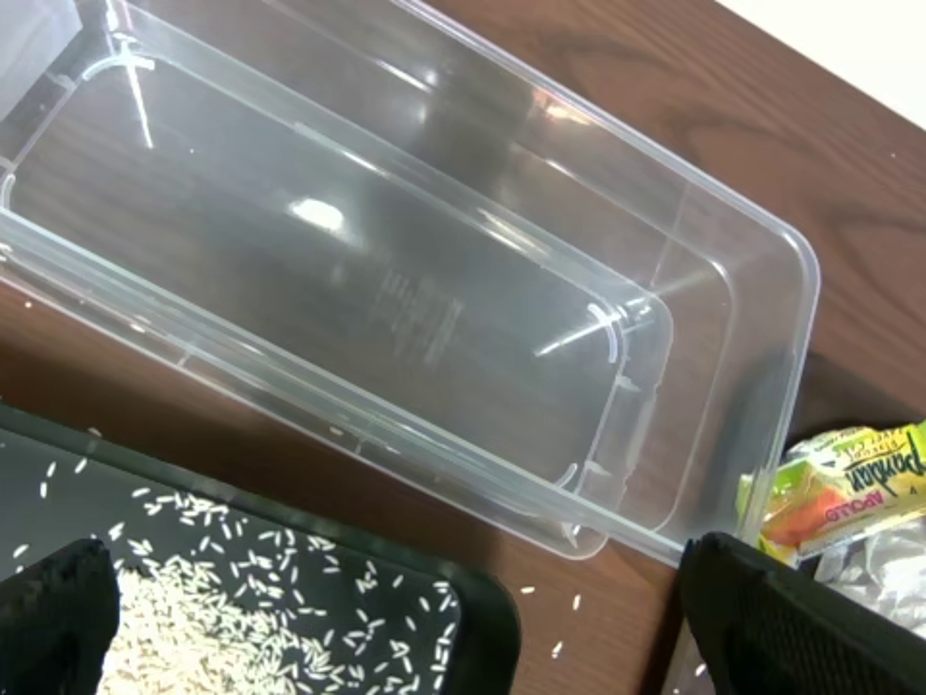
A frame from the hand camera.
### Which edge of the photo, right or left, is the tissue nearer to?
right

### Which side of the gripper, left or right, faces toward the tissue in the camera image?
right

